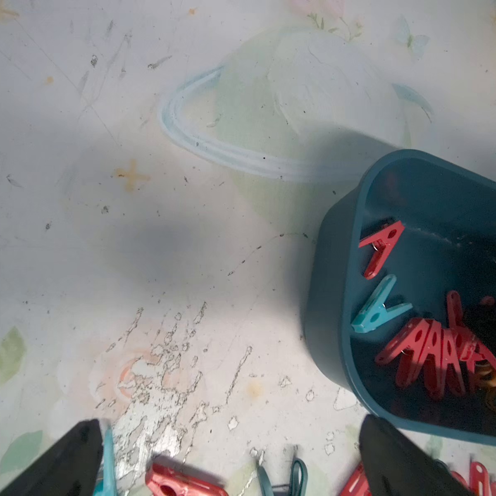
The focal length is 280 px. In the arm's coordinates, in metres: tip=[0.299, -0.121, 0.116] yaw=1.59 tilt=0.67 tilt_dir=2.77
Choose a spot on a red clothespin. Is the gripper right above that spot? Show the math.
Red clothespin: at (383, 240)
Spot straight below the gripper: (188, 361)
Error right in the image ~ 0.158 m
Error up in the image ~ 0.086 m
Image right, in the arm's axes = (cos(yaw), sin(yaw)) = (cos(1.59), sin(1.59)) = (-0.019, 1.000)
Image up, in the arm's axes = (-sin(yaw), cos(yaw)) = (-1.000, -0.019)
Move = error right * image right + error up * image up = 0.158 * (-0.019, 1.000) + 0.086 * (-1.000, -0.019) = (-0.089, 0.156) m
Goal = tip + move = (0.299, -0.121) + (-0.089, 0.156) = (0.210, 0.035) m
Length of the move = sqrt((-0.089)**2 + 0.156**2) = 0.180 m
Lined up (within 0.02 m)? 0.180 >= 0.02, so no
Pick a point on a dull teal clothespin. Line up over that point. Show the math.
Dull teal clothespin: at (372, 315)
Spot straight below the gripper: (188, 361)
Error right in the image ~ 0.145 m
Error up in the image ~ 0.028 m
Image right, in the arm's axes = (cos(yaw), sin(yaw)) = (cos(1.59), sin(1.59)) = (-0.019, 1.000)
Image up, in the arm's axes = (-sin(yaw), cos(yaw)) = (-1.000, -0.019)
Move = error right * image right + error up * image up = 0.145 * (-0.019, 1.000) + 0.028 * (-1.000, -0.019) = (-0.031, 0.144) m
Goal = tip + move = (0.299, -0.121) + (-0.031, 0.144) = (0.268, 0.023) m
Length of the move = sqrt((-0.031)**2 + 0.144**2) = 0.147 m
Already lined up (within 0.02 m)? 0.147 >= 0.02, so no
